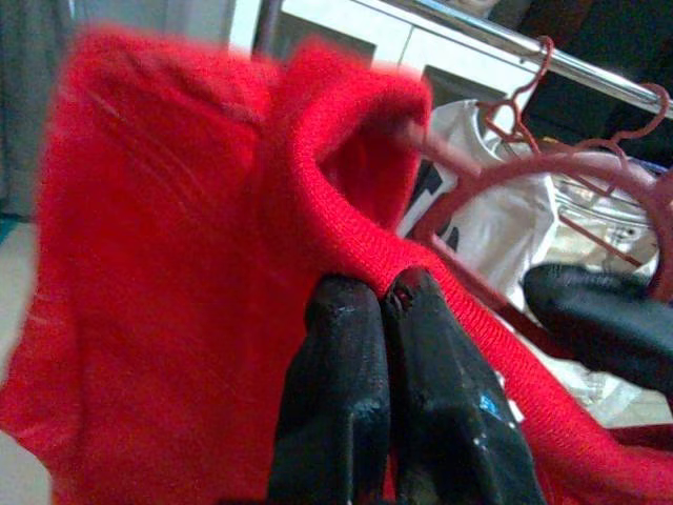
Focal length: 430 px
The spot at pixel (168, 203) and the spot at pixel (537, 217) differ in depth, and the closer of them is the spot at pixel (168, 203).
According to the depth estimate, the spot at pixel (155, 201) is 13.6 cm from the camera.
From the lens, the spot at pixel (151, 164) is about 13.1 cm away.
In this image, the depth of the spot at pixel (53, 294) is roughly 16.6 cm.
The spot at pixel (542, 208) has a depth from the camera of 46.2 cm.
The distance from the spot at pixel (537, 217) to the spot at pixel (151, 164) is 43.1 cm.
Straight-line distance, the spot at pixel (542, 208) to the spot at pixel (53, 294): 44.6 cm.
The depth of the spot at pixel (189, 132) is 12.3 cm.
